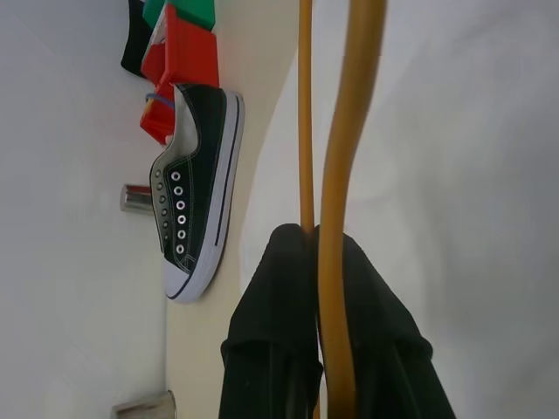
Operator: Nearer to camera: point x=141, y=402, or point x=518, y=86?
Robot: point x=518, y=86
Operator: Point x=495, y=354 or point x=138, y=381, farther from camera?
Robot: point x=138, y=381
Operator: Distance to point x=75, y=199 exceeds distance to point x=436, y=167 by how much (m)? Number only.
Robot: 0.352
